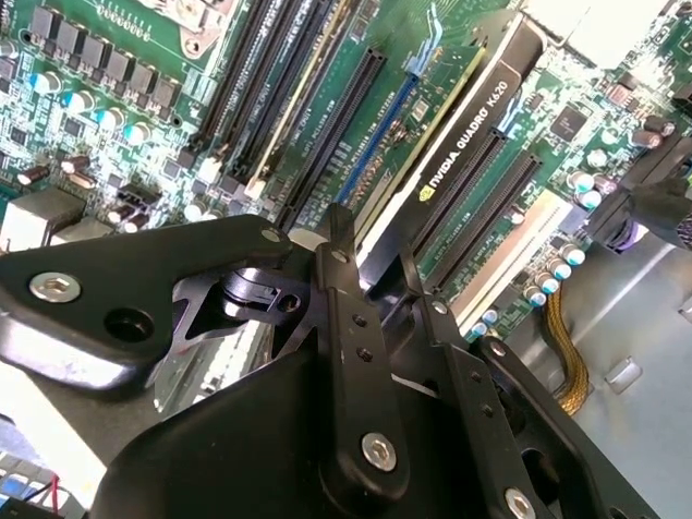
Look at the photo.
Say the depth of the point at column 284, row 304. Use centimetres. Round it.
From the lens, the point at column 284, row 304 is about 12cm away.
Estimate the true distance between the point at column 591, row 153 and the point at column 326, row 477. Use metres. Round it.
A string stretched from the point at column 591, row 153 to the point at column 326, row 477 would measure 0.19m.
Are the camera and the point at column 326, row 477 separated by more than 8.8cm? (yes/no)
no
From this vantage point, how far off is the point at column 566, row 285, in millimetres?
The range from the camera to the point at column 566, row 285 is 222mm.
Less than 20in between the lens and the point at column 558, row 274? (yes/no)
yes
